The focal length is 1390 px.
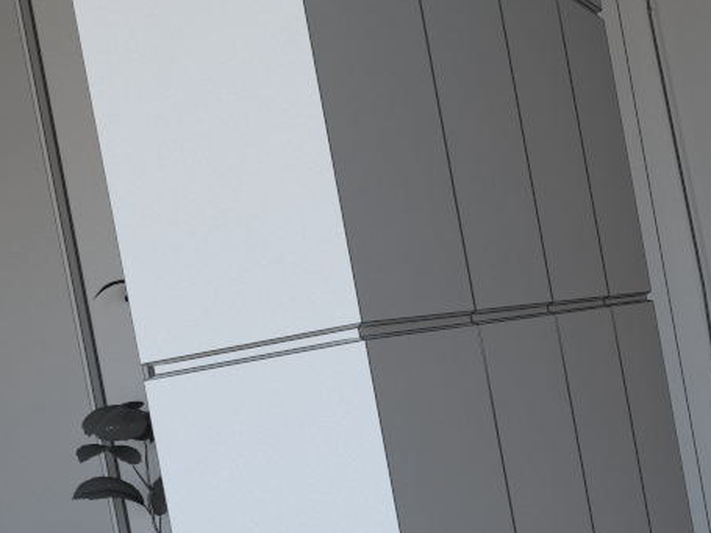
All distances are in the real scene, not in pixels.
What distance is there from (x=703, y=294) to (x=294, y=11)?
360 centimetres

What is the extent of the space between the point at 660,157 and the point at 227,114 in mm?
3630

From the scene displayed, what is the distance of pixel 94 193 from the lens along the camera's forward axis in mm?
5841

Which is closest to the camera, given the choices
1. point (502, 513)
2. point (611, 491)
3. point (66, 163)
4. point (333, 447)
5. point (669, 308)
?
point (333, 447)

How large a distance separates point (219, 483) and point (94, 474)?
459 cm

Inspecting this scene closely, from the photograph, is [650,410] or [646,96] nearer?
[650,410]

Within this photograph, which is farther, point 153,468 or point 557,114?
point 153,468

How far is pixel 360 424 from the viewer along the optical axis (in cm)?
209

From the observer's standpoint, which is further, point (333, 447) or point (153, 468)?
point (153, 468)

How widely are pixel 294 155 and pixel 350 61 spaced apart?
0.69ft

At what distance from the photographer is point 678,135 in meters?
5.48

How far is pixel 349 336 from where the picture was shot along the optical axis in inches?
83.3

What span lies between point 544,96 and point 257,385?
1376 mm

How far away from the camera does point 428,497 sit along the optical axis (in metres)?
2.19

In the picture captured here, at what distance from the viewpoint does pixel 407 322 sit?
2286 mm

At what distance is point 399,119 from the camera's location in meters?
2.39

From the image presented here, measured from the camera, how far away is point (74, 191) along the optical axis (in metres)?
5.88

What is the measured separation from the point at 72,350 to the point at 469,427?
4.52 metres

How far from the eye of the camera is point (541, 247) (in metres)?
3.01

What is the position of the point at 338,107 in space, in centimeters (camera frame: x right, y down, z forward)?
(-2, -24, 217)

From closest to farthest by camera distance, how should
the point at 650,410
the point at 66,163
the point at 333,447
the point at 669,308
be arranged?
the point at 333,447, the point at 650,410, the point at 669,308, the point at 66,163

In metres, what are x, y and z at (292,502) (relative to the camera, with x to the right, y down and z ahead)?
(-0.10, 0.36, 2.14)

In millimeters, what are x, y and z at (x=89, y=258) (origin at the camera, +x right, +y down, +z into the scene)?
(-1072, -25, 5856)
